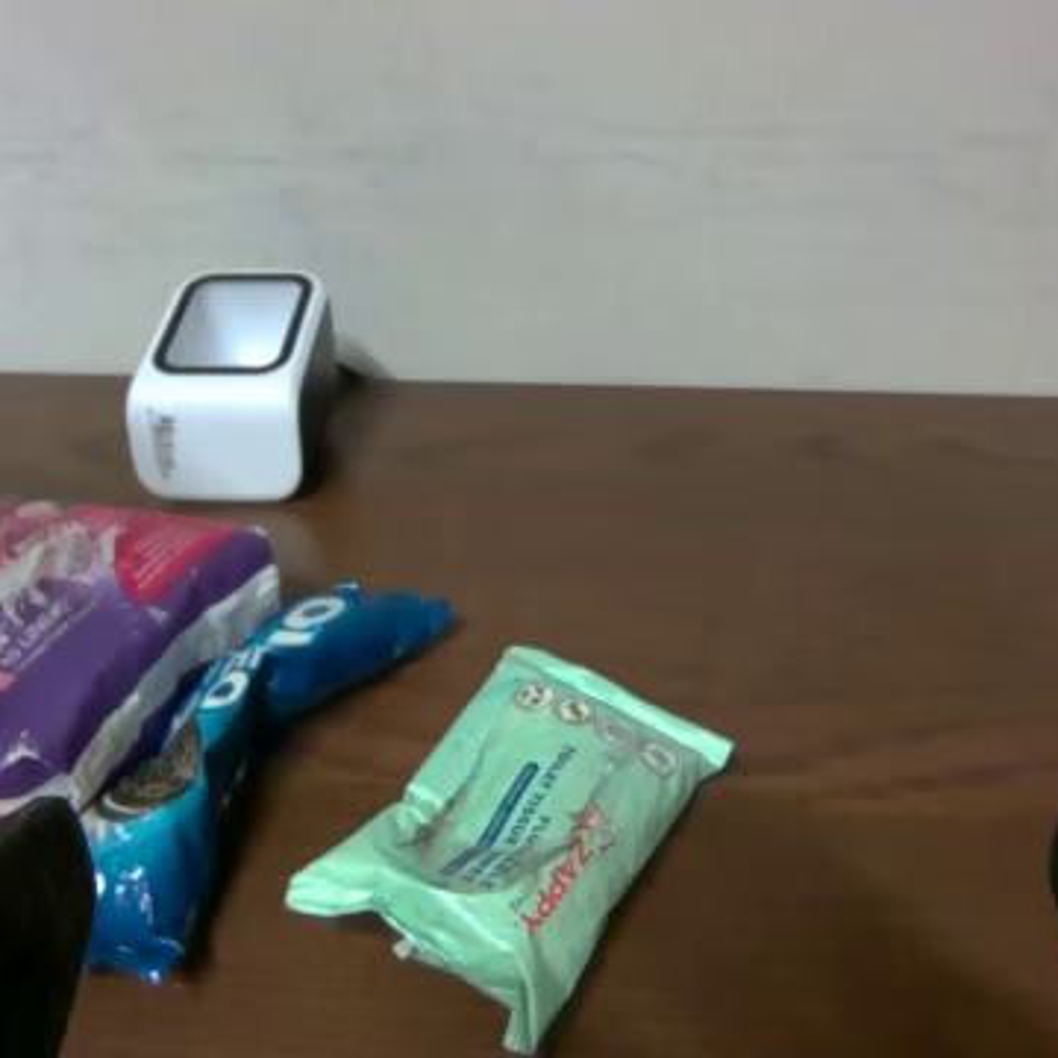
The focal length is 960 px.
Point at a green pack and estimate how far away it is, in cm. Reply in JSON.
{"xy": [492, 865], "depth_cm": 25.6}
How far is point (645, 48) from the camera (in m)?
0.514
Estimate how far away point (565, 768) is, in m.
0.286
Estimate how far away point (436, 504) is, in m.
0.490
